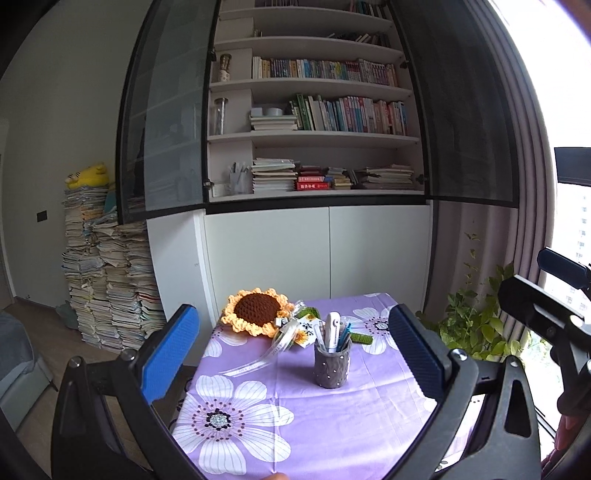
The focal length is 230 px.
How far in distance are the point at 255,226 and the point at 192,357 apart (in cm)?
75.2

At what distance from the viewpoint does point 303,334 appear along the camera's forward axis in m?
0.534

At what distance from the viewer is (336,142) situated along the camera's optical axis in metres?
1.051

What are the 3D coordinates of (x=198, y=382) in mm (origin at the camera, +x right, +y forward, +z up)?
(-209, 382, -302)

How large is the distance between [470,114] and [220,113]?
1.064 meters

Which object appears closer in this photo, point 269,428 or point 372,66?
point 269,428

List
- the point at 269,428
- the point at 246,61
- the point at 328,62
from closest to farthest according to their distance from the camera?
1. the point at 269,428
2. the point at 246,61
3. the point at 328,62

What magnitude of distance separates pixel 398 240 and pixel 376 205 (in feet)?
0.675

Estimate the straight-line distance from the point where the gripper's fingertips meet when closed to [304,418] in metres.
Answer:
0.328

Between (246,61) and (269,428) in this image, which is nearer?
(269,428)

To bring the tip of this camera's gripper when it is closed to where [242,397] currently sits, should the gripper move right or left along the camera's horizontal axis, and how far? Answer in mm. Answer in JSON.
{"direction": "left", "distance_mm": 106}

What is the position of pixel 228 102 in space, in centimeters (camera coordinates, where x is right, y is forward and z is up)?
(-31.7, 87.5, 64.2)

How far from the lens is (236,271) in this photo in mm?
947

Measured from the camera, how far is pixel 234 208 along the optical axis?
3.005 feet

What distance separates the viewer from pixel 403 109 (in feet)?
3.286

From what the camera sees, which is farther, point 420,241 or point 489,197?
point 420,241

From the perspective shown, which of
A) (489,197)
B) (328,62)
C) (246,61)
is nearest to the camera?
(489,197)

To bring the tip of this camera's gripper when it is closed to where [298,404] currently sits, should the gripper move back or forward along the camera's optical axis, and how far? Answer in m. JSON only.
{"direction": "forward", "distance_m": 0.212}

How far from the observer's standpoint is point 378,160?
122.1 cm

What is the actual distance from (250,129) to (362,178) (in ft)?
1.972

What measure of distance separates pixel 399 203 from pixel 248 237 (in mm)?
701

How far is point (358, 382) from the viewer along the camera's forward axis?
15.21 inches

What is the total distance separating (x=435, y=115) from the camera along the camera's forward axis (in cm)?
80.8

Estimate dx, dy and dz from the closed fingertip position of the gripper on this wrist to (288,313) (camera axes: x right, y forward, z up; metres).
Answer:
(-0.022, 0.465, -0.162)

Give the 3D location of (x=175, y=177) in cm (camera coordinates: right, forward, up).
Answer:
(-39.3, 63.7, 20.6)

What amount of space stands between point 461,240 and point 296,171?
82.8cm

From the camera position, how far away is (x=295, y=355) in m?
0.493
